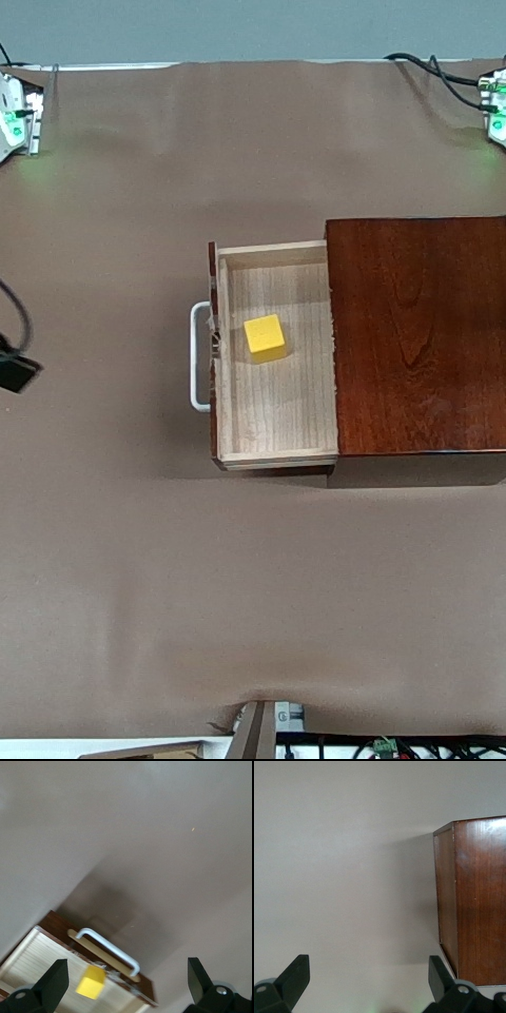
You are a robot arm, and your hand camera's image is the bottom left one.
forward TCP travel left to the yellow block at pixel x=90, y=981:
271 millimetres
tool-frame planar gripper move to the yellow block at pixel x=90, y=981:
102 millimetres to the left, then 183 millimetres down
